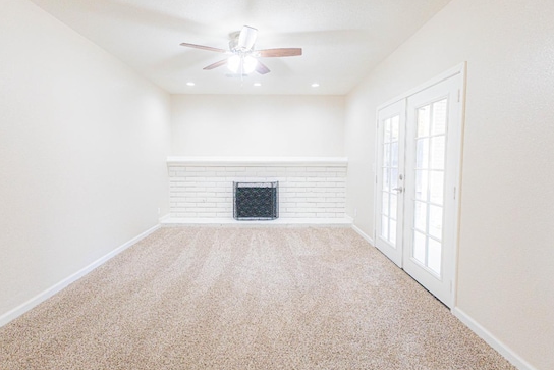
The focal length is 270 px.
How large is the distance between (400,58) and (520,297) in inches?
96.9

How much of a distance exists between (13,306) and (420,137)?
3698 mm

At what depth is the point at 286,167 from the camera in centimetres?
517

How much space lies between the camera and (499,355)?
5.52 ft

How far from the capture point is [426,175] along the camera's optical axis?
2548 millimetres

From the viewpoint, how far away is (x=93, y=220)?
2847 millimetres

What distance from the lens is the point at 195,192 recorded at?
5.10 m

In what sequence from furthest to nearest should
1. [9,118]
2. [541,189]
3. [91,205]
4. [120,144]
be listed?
[120,144] → [91,205] → [9,118] → [541,189]

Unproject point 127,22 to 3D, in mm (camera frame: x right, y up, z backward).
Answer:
(-1376, 1493, -2386)

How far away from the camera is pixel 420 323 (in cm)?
200

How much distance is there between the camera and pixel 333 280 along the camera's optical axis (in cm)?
272

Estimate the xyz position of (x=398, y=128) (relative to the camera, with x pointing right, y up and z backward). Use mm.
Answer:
(1371, 636, -3057)

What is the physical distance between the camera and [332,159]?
5135 mm

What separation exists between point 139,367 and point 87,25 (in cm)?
289

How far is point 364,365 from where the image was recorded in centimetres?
158

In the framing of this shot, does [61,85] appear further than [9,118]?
Yes

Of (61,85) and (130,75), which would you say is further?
(130,75)

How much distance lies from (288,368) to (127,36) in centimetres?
321

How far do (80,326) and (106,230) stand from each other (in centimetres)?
144

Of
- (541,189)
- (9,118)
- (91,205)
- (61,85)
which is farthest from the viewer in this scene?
(91,205)

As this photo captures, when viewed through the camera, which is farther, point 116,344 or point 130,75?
point 130,75

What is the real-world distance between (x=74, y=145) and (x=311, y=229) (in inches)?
141

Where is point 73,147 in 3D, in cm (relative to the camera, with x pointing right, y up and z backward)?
(-200, 37, -255)
